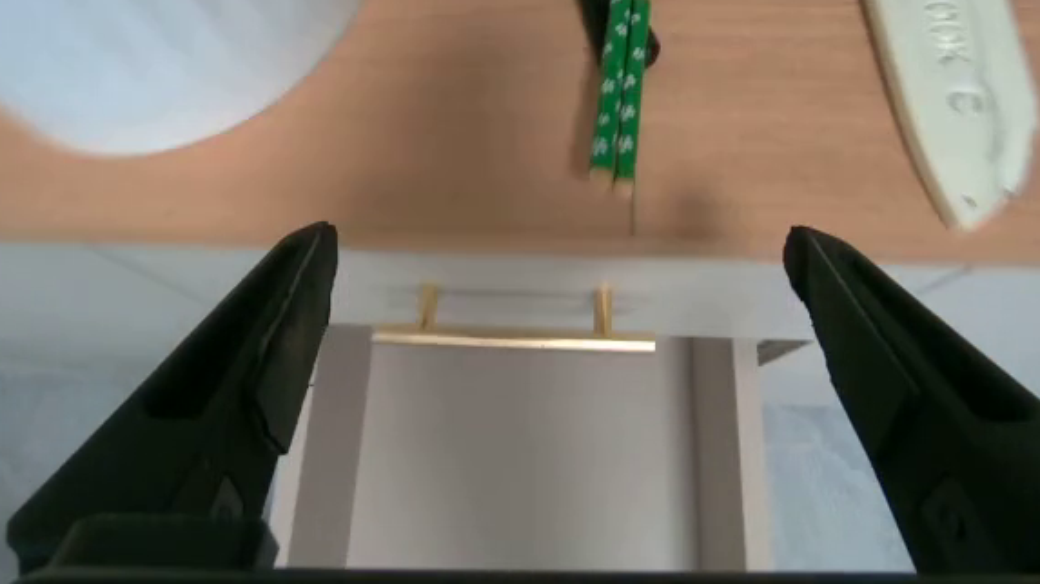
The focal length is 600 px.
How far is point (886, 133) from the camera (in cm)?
20.7
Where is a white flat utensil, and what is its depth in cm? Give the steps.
Pixel: (942, 78)
Opposite edges: (887, 87), (1022, 45)
Span in pixels = √((1022 - 887)² + (87 - 45)²) = 141 px
Real span ≈ 4.6 cm
Depth = focal length × real span / span in pixels = 600 × 4.6 / 141 = 19.6 cm
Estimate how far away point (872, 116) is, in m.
0.209
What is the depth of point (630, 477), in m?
0.552
